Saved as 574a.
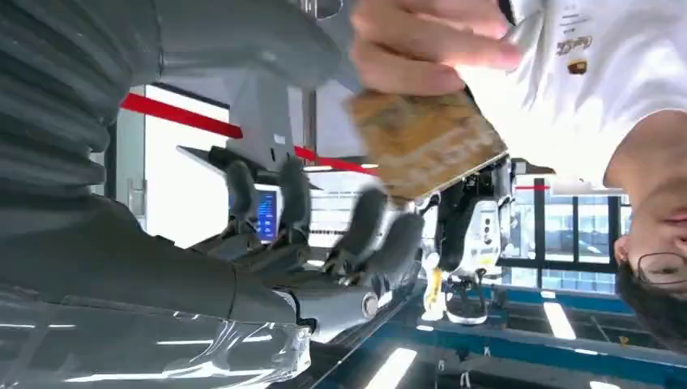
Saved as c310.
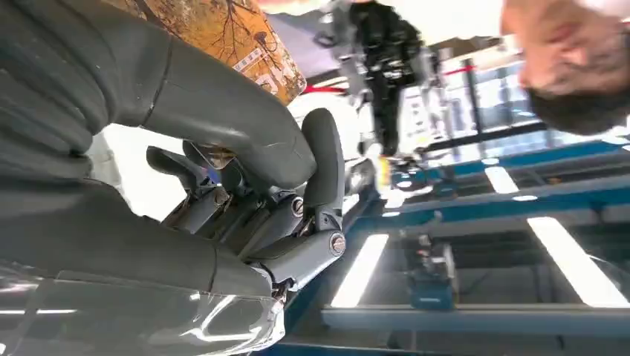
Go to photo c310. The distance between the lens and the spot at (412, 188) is two hundred five centimetres.
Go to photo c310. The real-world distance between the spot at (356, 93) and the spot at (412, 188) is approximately seventy centimetres.
